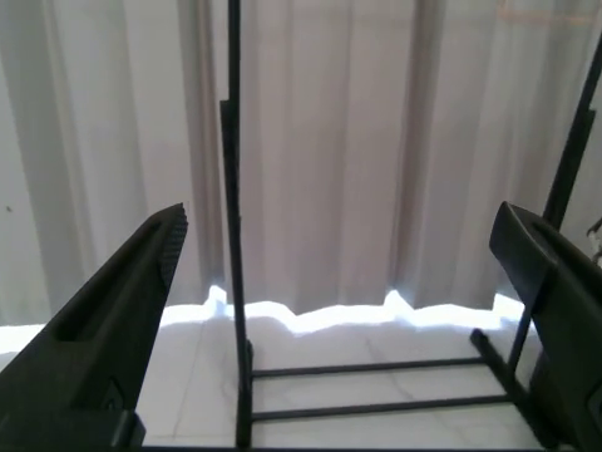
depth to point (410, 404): 1.032m.
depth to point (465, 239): 1.272m.
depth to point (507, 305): 1.375m.
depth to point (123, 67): 1.005m.
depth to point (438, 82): 1.095m.
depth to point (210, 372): 1.097m.
